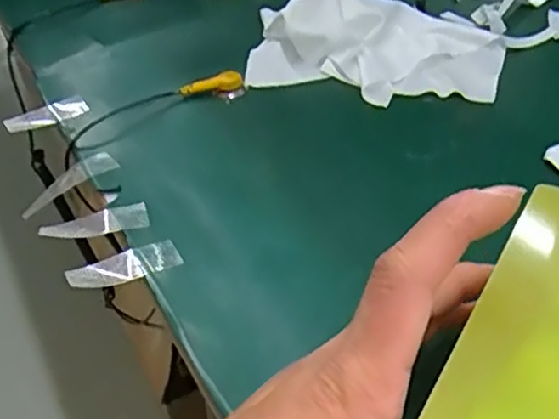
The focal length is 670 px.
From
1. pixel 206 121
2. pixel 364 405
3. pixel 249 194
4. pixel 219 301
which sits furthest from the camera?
pixel 206 121

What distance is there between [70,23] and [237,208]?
301 millimetres

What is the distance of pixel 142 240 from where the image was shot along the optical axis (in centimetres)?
35.2

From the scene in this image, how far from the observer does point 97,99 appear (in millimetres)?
497

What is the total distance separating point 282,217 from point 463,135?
0.13 m

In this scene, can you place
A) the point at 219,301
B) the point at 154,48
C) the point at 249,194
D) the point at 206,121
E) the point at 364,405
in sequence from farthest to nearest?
the point at 154,48, the point at 206,121, the point at 249,194, the point at 219,301, the point at 364,405

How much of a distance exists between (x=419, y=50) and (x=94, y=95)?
233mm

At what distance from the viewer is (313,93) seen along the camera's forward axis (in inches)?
17.75

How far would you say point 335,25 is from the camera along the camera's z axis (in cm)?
46.1

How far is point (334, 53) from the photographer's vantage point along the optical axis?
1.511ft

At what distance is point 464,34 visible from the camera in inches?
18.39

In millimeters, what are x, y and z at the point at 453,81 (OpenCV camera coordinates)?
(112, -83, 435)

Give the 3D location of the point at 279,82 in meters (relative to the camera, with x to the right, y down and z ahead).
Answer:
(0.000, -0.086, 0.463)

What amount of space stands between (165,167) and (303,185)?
0.272 feet

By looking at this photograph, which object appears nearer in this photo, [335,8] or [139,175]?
[139,175]

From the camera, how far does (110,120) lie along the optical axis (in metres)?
0.44

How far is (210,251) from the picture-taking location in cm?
33.6

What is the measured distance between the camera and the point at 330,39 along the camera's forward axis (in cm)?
45.9

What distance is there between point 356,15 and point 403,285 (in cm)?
31.6

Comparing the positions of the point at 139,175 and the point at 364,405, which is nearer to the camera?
the point at 364,405

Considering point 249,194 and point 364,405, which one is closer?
point 364,405

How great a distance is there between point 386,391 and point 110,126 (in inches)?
11.95

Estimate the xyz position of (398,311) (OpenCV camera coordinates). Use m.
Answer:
(0.035, 0.029, 0.192)
